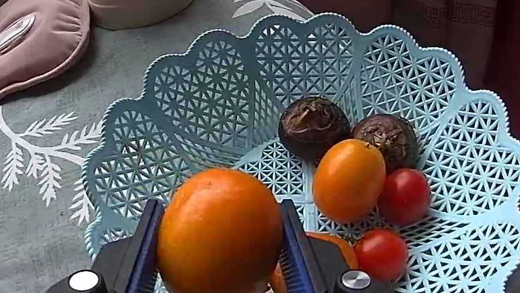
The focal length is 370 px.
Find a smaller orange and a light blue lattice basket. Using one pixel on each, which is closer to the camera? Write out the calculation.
Smaller orange: at (349, 175), depth ~ 16.4 cm
Light blue lattice basket: at (208, 107), depth ~ 23.6 cm
Depths: 16.4 < 23.6
Closer to the camera: smaller orange
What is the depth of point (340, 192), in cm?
16.5
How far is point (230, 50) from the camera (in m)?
0.24
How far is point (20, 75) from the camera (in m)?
0.31
